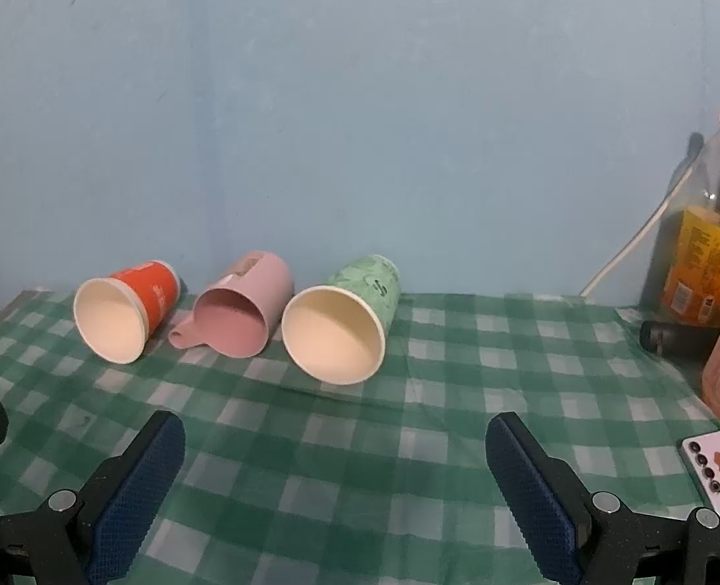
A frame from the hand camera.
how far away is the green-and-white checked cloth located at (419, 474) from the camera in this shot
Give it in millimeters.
254 millimeters
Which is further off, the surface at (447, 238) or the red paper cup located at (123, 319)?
the surface at (447, 238)
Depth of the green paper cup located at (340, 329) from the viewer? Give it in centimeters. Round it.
35 centimeters
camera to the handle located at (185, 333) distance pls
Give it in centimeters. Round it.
37 centimeters
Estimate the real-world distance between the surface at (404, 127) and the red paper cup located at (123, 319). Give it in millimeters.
340 millimeters
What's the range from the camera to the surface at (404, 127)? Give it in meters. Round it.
0.37 meters
